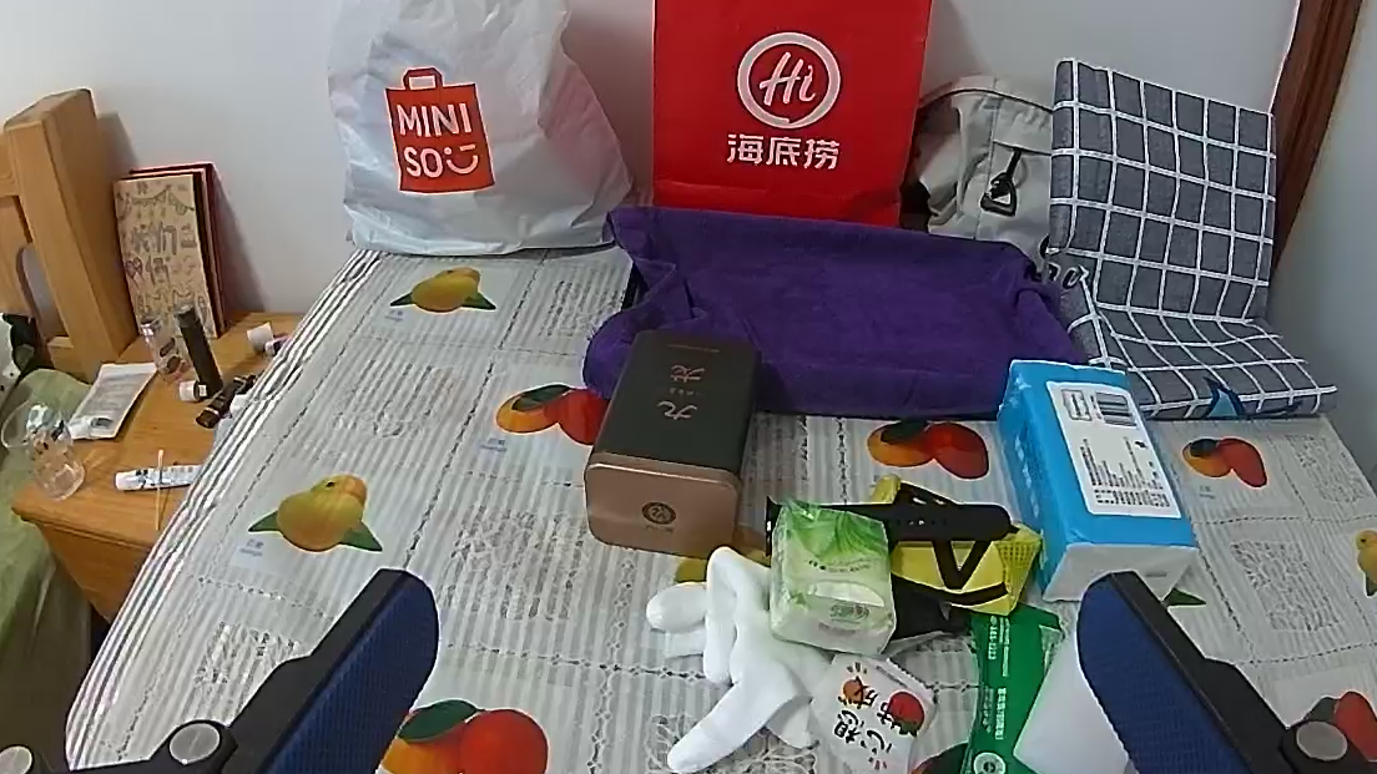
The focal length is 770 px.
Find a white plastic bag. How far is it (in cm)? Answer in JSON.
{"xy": [477, 142], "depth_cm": 54.0}
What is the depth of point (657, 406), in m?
0.415
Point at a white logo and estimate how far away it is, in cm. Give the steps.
Location: (803, 75)
Edges: (737, 80), (841, 80)
Apparent size = 841 - 737 = 104 px
True size: about 8.6 cm
Depth = focal length * true size / apparent size = 770 * 8.6 / 104 = 63.7 cm
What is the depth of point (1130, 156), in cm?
59.7
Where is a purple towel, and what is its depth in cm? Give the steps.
Location: (858, 317)
Edges: (635, 302), (1069, 338)
Apparent size = sqrt((1069 - 635)^2 + (338 - 302)^2) = 435 px
True size: about 33.4 cm
Depth = focal length * true size / apparent size = 770 * 33.4 / 435 = 59.1 cm
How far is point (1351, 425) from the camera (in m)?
0.653
